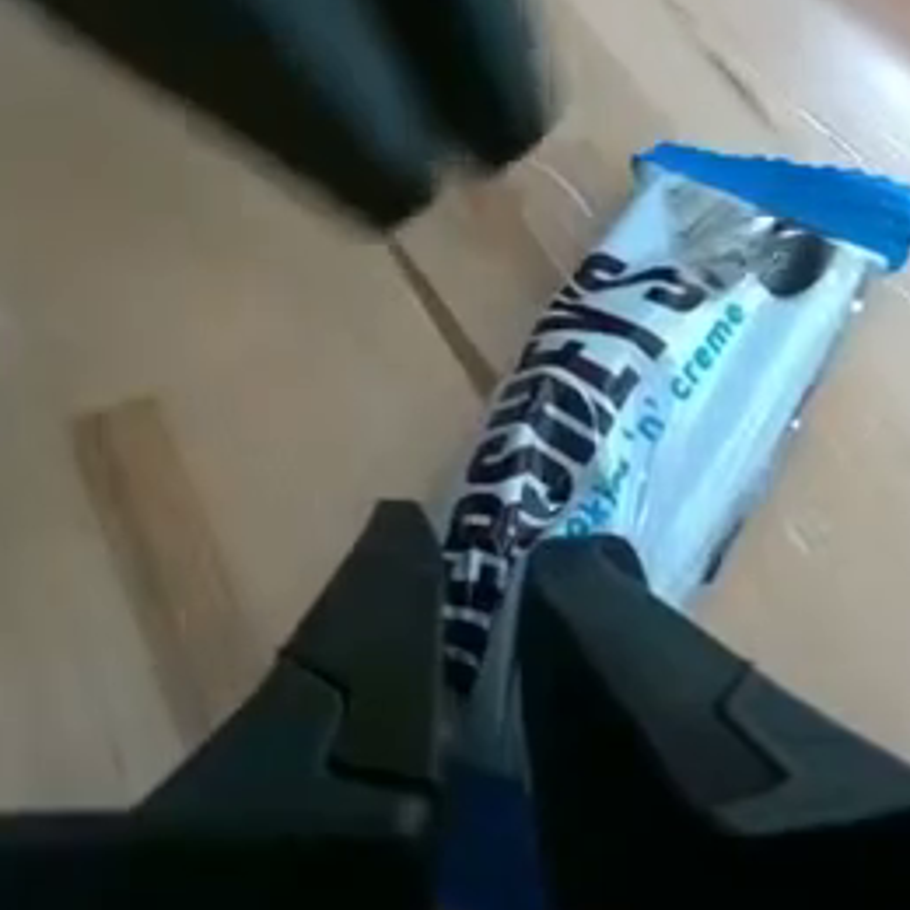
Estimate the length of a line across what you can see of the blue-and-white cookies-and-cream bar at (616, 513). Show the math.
Real span: about 2.5 cm
Opposite edges: (481, 442), (719, 568)
Span in pixels = sqrt((719 - 481)^2 + (568 - 442)^2) = 269 px
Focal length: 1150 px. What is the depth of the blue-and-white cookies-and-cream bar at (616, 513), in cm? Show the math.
Distance = focal length * real span / span in pixels = 1150 * 2.5 / 269 = 10.7 cm
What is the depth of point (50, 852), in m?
0.034
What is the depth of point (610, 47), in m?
0.139
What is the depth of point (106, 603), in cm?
10.0
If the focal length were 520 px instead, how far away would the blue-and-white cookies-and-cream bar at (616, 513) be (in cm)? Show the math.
Distance = focal length * real span / span in pixels = 520 * 2.5 / 269 = 4.8 cm
